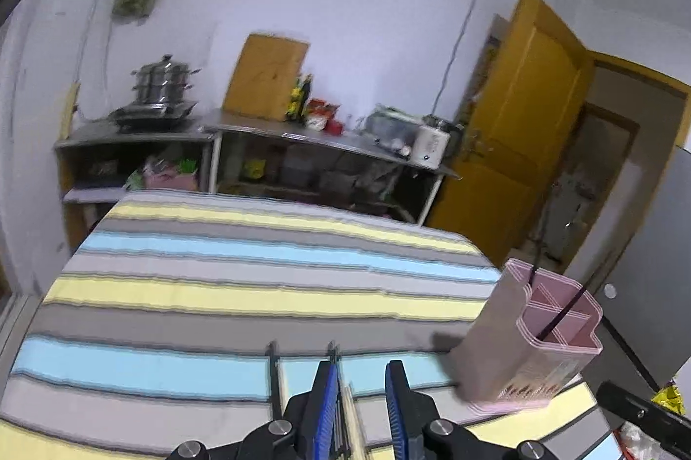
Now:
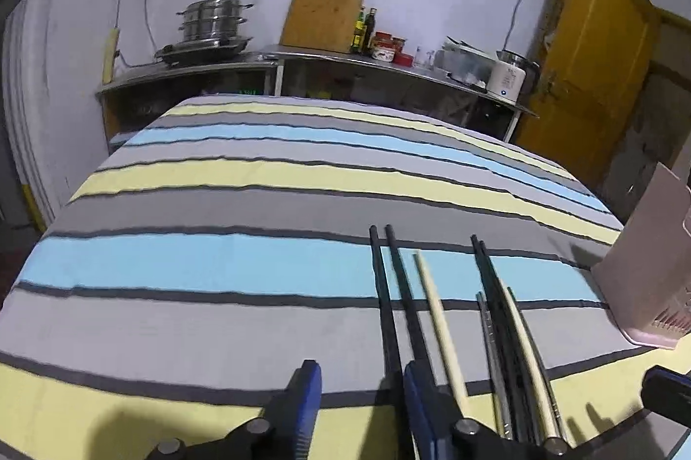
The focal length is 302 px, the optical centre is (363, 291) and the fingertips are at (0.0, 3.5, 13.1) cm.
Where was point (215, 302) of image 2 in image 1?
[155, 398]
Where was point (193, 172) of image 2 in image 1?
[134, 289]
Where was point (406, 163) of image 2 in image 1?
[293, 275]
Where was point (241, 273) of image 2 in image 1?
[168, 378]
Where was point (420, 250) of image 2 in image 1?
[286, 360]
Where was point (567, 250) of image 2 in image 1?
[426, 339]
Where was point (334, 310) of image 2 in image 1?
[222, 405]
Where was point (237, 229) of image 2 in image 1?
[166, 347]
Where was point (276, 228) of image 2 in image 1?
[192, 345]
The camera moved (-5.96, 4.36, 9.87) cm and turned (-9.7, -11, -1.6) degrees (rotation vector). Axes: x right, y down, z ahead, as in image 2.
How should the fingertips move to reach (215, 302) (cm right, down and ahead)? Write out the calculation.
In image 1: (155, 398)
Lens distortion: too large to triangulate
Depth ~ 13.8 cm
Right of the camera ~ -7.4 cm
Down from the camera ~ 0.5 cm
Offset = (right, down, depth) - fingertips = (-7.4, 0.5, 13.8) - (0.0, 3.5, 13.1) = (-7.4, -3.0, 0.7) cm
Would the fingertips close on that exact spot? no
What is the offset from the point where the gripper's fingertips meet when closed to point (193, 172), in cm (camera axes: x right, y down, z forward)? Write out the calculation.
In image 1: (134, 289)
Lens distortion: too large to triangulate
Depth ~ 20.9 cm
Right of the camera ~ -14.2 cm
Down from the camera ~ -10.0 cm
Offset = (right, down, depth) - fingertips = (-14.2, -10.0, 20.9) - (0.0, 3.5, 13.1) = (-14.2, -13.5, 7.8) cm
Would the fingertips close on that exact spot? no
